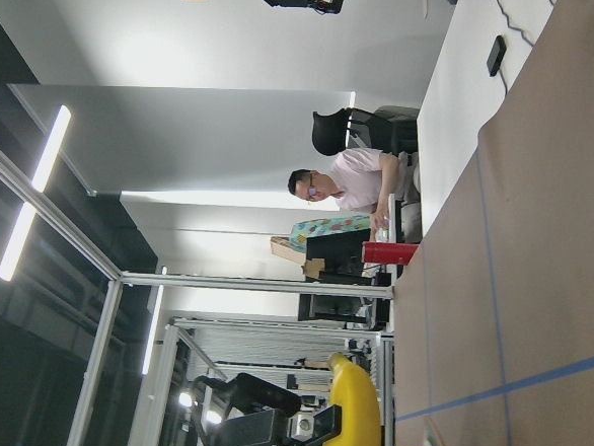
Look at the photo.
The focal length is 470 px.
Euclidean pixel 553,299–pixel 278,443 (metres): 0.36
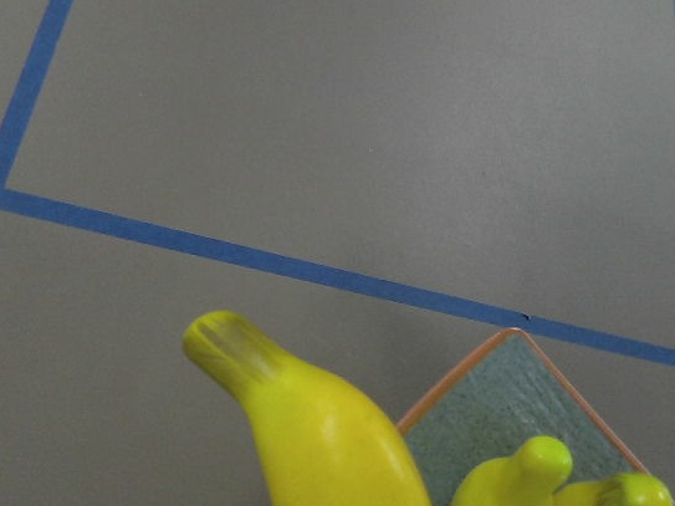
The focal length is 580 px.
Euclidean pixel 506,311–pixel 461,409 (metres): 0.10
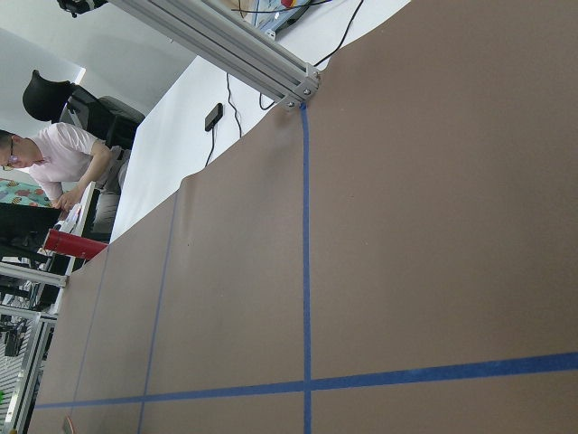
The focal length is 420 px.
Euclidean pixel 119,224–pixel 438,234 (metres): 1.36
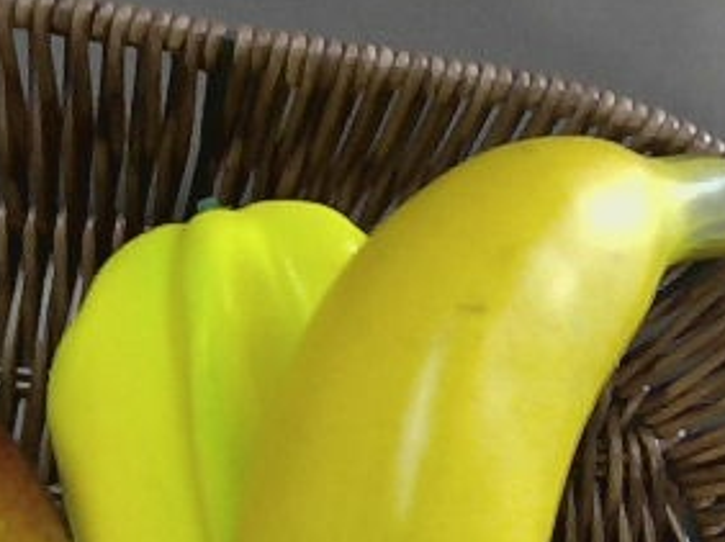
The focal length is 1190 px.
Euclidean pixel 425,178–pixel 93,525 (metres): 0.09
